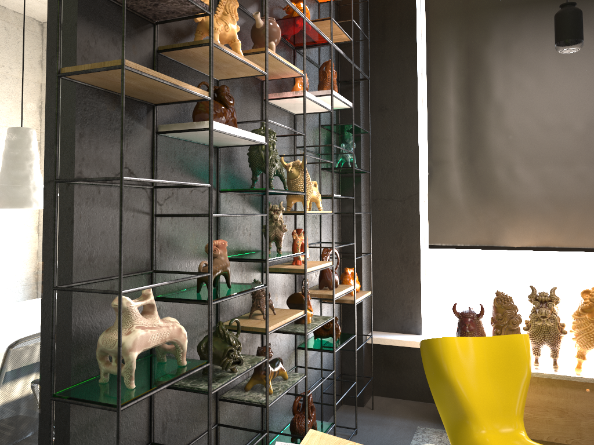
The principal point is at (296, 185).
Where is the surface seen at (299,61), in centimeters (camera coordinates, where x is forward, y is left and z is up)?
(358, -1, 87)

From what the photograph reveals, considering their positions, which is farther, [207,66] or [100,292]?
[207,66]

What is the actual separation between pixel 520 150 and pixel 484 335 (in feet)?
4.97

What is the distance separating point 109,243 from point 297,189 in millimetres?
1382

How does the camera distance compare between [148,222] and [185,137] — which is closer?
[148,222]

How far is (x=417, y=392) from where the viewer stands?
437 centimetres

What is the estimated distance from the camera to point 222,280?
255cm

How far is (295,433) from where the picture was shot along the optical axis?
2967mm

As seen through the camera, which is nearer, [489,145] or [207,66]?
[207,66]

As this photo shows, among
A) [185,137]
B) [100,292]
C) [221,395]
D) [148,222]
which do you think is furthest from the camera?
[221,395]

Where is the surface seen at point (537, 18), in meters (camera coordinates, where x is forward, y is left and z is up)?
(4.15, -1.94, 1.35)

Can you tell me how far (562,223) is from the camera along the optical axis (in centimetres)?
401

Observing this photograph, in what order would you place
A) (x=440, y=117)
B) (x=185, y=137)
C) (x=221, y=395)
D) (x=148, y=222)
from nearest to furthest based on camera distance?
(x=148, y=222), (x=185, y=137), (x=221, y=395), (x=440, y=117)

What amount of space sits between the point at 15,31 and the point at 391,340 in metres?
3.64

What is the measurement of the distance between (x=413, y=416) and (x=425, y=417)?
89mm

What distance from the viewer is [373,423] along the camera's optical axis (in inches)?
155

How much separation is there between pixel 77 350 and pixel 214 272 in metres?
0.62

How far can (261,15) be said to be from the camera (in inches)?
120

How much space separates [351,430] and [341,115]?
2.50 meters

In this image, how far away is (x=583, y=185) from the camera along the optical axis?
3.97 m

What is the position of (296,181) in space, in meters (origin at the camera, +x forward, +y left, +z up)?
(3.02, 0.01, 0.02)

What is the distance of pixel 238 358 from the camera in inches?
81.5

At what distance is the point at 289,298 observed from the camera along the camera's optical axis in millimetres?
3051
